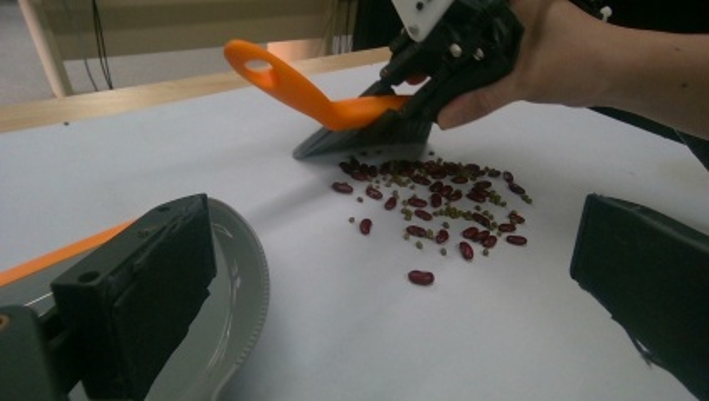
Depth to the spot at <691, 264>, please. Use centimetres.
approximately 6.5 cm
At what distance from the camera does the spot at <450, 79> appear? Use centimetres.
approximately 24.9 cm
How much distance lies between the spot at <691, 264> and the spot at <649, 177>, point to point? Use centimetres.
approximately 43.2 cm
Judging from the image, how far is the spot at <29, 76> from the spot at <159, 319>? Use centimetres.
approximately 241.6 cm
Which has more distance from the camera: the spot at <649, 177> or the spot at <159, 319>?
the spot at <649, 177>
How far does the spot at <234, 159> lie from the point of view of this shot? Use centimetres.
approximately 31.8 cm
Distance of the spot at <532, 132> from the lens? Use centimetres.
approximately 45.2 cm
